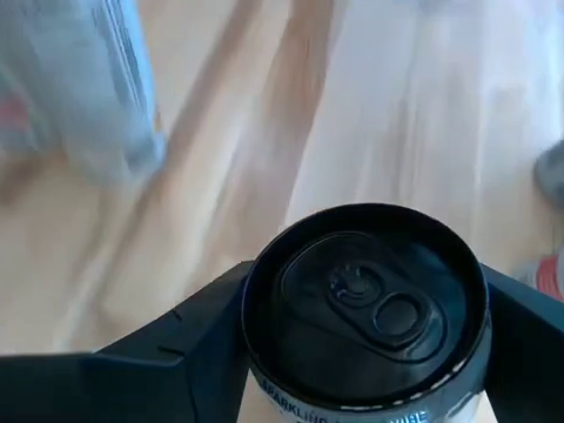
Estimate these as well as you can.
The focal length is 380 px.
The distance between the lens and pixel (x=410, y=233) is 89 mm.
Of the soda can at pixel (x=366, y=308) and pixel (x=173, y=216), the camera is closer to the soda can at pixel (x=366, y=308).
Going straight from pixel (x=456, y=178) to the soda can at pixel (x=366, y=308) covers 240 mm.
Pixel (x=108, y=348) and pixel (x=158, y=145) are 184 mm apart.
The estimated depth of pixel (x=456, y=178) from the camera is 283 mm.
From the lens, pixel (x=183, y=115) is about 265 mm away.
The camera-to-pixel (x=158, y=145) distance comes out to 231 mm.
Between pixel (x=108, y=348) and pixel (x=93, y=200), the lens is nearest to pixel (x=108, y=348).
